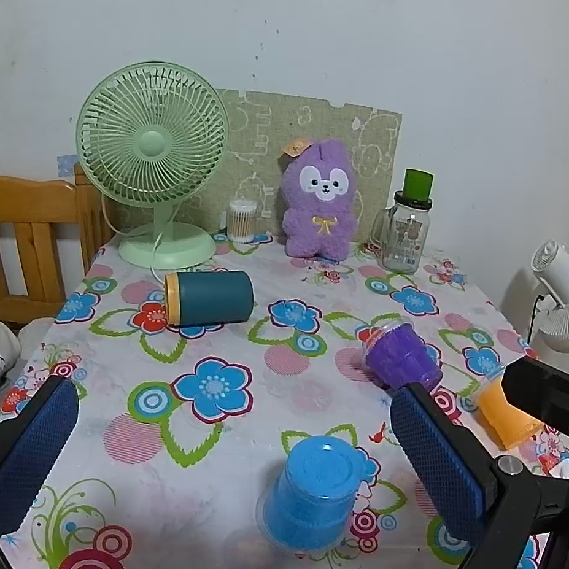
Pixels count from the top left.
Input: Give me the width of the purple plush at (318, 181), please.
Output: 5.0 in
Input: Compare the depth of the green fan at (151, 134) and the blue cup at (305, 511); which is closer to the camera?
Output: the blue cup
